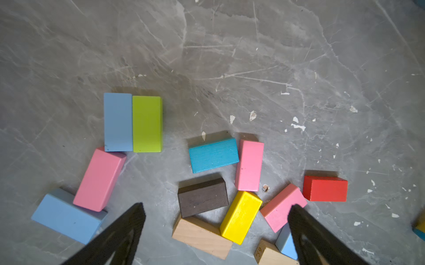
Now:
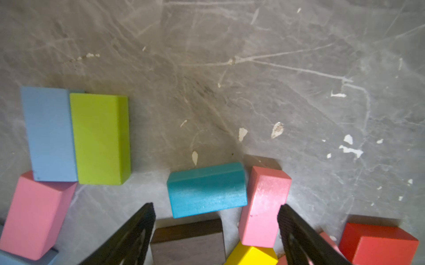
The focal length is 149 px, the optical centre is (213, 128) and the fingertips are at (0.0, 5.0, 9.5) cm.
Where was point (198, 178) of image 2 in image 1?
[207, 144]
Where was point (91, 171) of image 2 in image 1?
[142, 143]
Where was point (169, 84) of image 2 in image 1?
[187, 90]
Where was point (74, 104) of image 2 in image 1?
[135, 102]
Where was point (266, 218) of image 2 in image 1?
[251, 170]
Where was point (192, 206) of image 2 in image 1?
[204, 163]
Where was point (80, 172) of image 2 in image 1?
[135, 144]
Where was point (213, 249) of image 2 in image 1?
[219, 195]
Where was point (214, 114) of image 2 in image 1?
[214, 107]
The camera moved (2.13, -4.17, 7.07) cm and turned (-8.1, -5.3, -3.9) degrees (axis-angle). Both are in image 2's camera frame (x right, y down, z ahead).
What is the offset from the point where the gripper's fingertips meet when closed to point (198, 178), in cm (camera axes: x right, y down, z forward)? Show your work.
Match in image 1: (207, 144)
Lens distortion: small
Corrected for the turn = (207, 144) rotated by (8.1, 5.3, 3.9) degrees = (220, 123)
Shift in y = 123 − 178 = -55 px
Pixels from centre = 123 − 128 = -5 px
Depth = (focal length × move down − pixels from centre × move ahead) / shift = (149 × (-4.17) − (-5) × 7.07) / (-55) = (-621.33 − (-35.35)) / (-55) = -585.98 / (-55) = 10.7 cm
Right of the camera ≈ -1.1 cm
Down from the camera ≈ 3.4 cm
Offset = (right, down, depth) − fingertips = (-1.1, 3.4, 10.7) − (0.0, 5.0, 9.5) = (-1.1, -1.6, 1.2) cm
Between the fingers? no
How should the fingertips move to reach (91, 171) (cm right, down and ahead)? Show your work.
Match in image 1: (142, 143)
Lens distortion: small
Corrected for the turn = (142, 143) rotated by (8.1, 5.3, 3.9) degrees = (158, 118)
Shift in x = 158 − 91 = 67 px
Pixels from centre = 158 − 213 = -55 px
Depth = (focal length × move right − pixels from centre × move ahead) / shift = (149 × 2.13 − (-55) × 7.07) / 67 = (317.37 − (-388.85)) / 67 = 706.22 / 67 = 10.5 cm
Right of the camera ≈ -8.7 cm
Down from the camera ≈ 2.9 cm
Offset = (right, down, depth) − fingertips = (-8.7, 2.9, 10.5) − (0.0, 5.0, 9.5) = (-8.7, -2.1, 1.0) cm
Between the fingers? no
